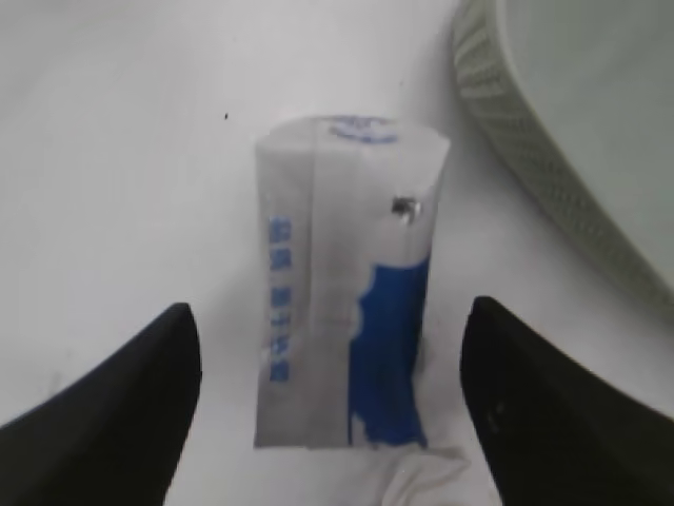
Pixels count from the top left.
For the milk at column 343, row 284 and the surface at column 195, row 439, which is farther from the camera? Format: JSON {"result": "surface at column 195, row 439"}
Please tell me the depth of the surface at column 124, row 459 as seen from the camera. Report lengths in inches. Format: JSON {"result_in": 3.2}
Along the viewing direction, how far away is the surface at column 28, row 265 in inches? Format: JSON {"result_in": 8.0}
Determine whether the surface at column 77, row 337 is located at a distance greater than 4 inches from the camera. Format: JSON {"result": true}
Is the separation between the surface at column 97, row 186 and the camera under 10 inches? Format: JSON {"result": true}
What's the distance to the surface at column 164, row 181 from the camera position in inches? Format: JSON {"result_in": 7.8}
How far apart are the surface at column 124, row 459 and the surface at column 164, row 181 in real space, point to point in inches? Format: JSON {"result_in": 5.3}
